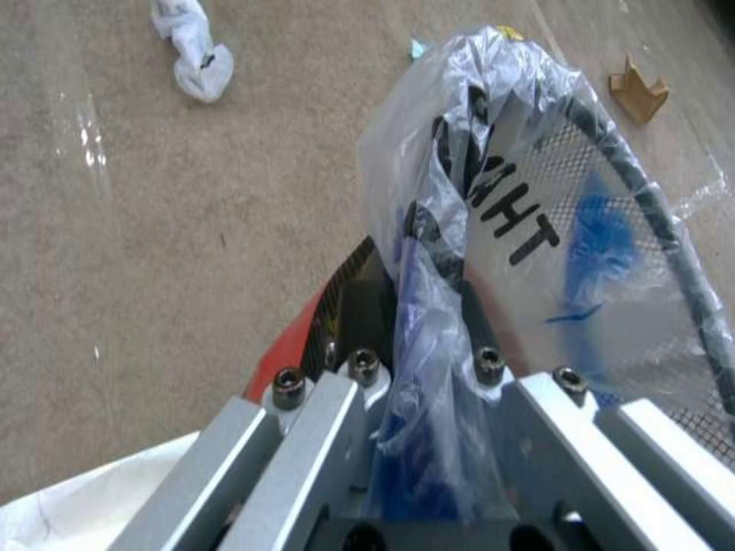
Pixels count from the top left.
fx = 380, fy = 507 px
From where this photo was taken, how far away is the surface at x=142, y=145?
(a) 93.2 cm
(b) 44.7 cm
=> b
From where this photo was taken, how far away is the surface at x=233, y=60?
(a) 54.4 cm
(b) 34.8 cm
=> a
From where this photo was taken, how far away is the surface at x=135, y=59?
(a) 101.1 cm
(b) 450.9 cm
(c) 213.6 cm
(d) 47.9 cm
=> d
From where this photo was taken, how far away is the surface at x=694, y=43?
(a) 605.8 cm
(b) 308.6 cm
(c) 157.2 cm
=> c
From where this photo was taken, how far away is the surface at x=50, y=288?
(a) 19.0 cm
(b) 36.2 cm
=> b
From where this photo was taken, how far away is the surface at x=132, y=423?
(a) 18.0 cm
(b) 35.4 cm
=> b
